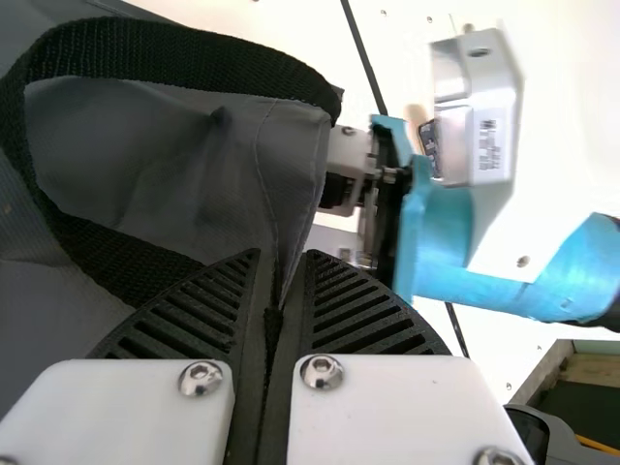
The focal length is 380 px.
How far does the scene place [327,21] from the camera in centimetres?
54.4

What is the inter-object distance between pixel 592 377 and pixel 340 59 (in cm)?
231.1

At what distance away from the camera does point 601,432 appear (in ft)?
5.27

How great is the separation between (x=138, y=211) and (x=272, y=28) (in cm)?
32.1

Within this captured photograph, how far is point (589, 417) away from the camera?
1.71m

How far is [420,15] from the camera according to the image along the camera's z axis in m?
0.69

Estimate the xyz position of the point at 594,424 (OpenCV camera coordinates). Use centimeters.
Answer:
(126.0, 87.9, 166.2)

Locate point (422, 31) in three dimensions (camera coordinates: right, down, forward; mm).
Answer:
(207, -357, 687)

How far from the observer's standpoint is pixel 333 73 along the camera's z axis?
53.1 centimetres

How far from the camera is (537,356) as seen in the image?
71.6 cm

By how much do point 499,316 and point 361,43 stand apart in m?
0.52

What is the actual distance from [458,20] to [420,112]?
276 mm

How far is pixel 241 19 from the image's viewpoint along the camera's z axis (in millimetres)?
454

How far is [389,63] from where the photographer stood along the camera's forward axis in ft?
2.00
